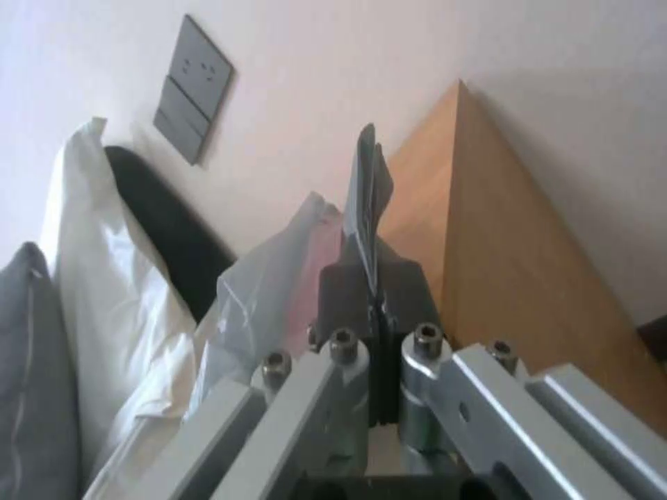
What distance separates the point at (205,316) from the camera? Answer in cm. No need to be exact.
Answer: 61 cm
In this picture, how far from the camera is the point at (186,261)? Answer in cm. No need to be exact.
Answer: 66 cm
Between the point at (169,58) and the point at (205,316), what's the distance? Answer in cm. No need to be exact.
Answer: 33 cm
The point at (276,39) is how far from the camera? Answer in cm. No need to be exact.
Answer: 47 cm
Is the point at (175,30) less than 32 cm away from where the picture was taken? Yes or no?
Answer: no
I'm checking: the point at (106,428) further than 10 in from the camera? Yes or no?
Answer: yes
